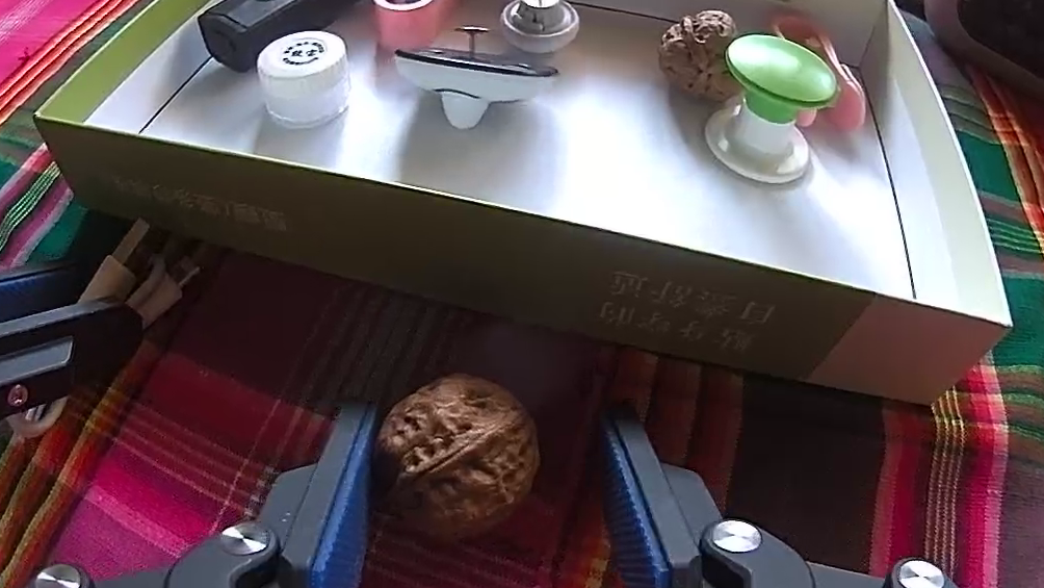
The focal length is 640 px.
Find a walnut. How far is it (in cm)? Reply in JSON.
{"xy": [460, 446], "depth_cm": 10.3}
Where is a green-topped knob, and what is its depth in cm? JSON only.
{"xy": [783, 80], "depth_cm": 15.3}
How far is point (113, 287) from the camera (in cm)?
13.5
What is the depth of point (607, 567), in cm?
11.0
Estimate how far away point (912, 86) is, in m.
0.163
